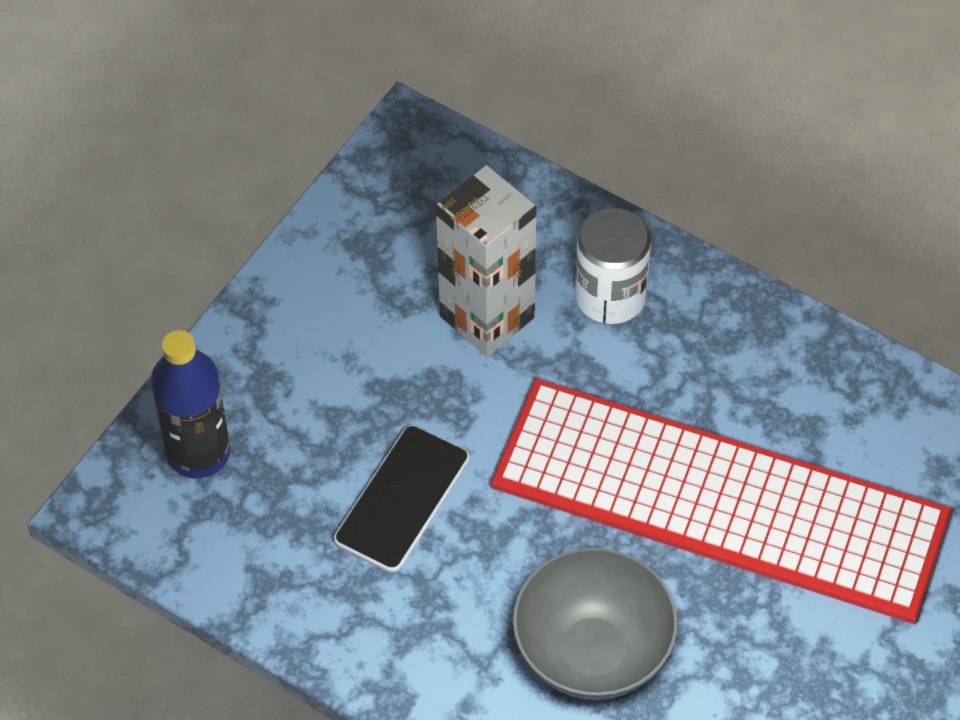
Prompt: For a two-finger grasp, how wide is the can?
Response: 0.07 m

Prompt: Is the bowl's width under 0.069 m? Write 1 for yes and 0 for no.
Response: 0

Prompt: Before I do anything, I need to know how wide the box is.
Response: 0.10 m

Prompt: How far off is the bowl from whoever took this picture?
Response: 2.67 m

Prompt: camera to the keyboard distance pls
Response: 2.73 m

